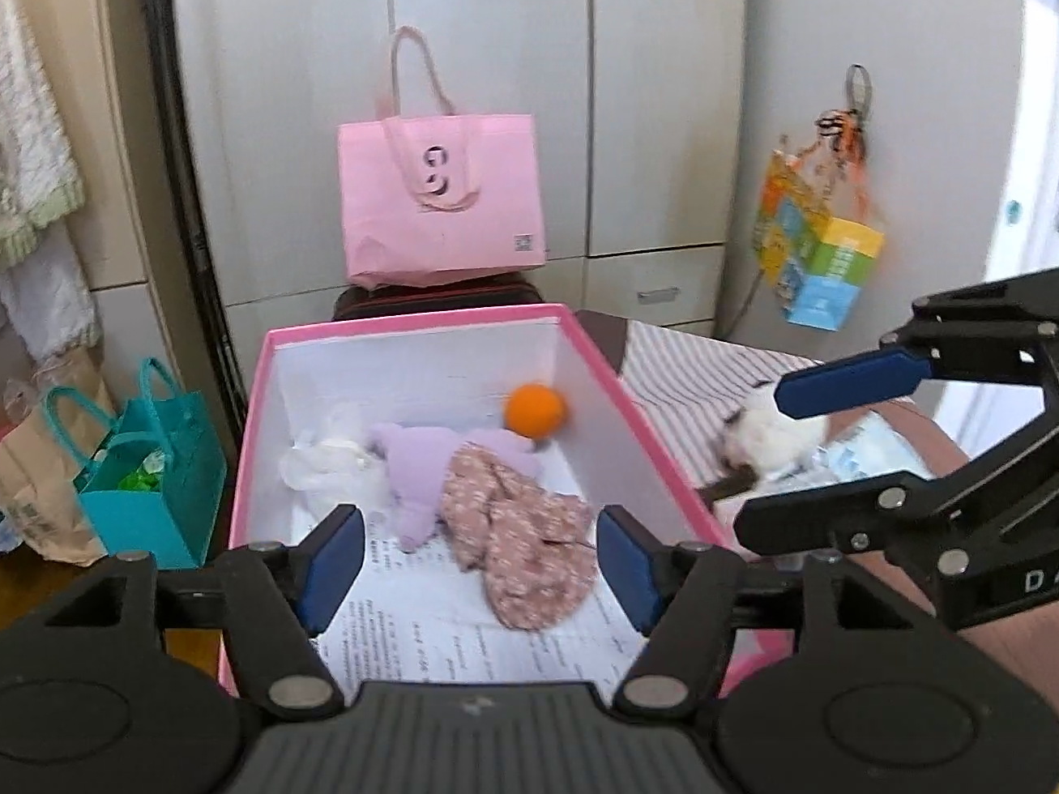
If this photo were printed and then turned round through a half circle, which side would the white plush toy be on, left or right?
left
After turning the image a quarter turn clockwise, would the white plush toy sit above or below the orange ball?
below
